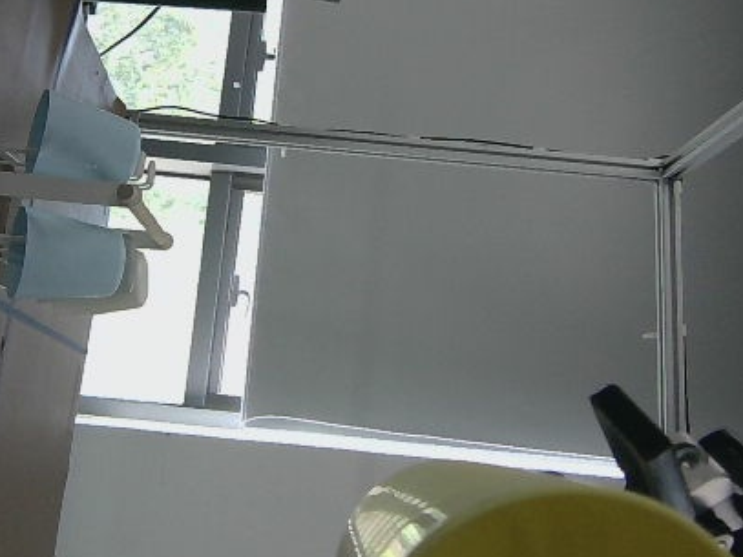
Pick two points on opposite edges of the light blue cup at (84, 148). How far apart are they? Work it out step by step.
Actual size ≈ 6.3 cm
Endpoints: (80, 178), (91, 104)
Size in the image = √((91 - 80)² + (178 - 104)²) = 75 px
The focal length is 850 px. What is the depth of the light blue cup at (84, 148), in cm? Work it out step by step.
Depth = focal length × actual size / size in the image = 850 × 6.3 / 75 = 71.4 cm
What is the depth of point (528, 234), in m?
2.567
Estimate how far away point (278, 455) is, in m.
2.428
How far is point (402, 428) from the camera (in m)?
2.486
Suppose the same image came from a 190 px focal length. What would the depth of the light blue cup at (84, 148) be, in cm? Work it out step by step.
Depth = focal length × actual size / size in the image = 190 × 6.3 / 75 = 16.0 cm
